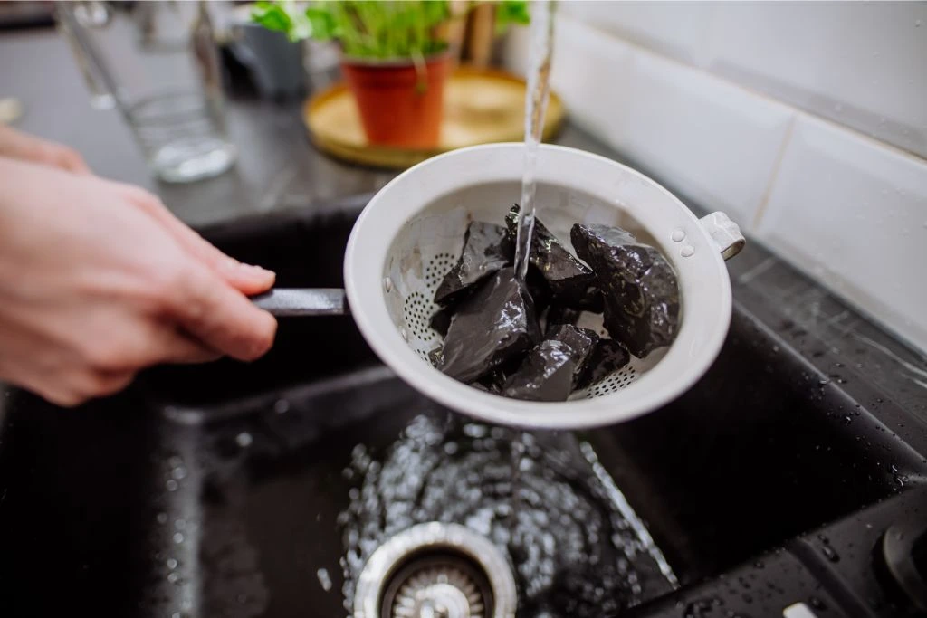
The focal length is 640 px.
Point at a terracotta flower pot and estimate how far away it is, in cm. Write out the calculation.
Location: (398, 100)
Edges: (341, 70), (440, 122)
Apparent size = √((440 - 341)² + (122 - 70)²) = 112 px
True size ≈ 9.7 cm
Depth = focal length × true size / apparent size = 640 × 9.7 / 112 = 55.4 cm
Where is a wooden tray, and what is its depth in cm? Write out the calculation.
Location: (461, 128)
Edges: (310, 131), (563, 104)
Apparent size = √((563 - 310)² + (131 - 104)²) = 254 px
True size ≈ 26.0 cm
Depth = focal length × true size / apparent size = 640 × 26.0 / 254 = 65.5 cm
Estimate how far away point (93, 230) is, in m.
0.267
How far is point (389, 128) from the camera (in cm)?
57.0
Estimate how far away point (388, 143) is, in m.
0.583
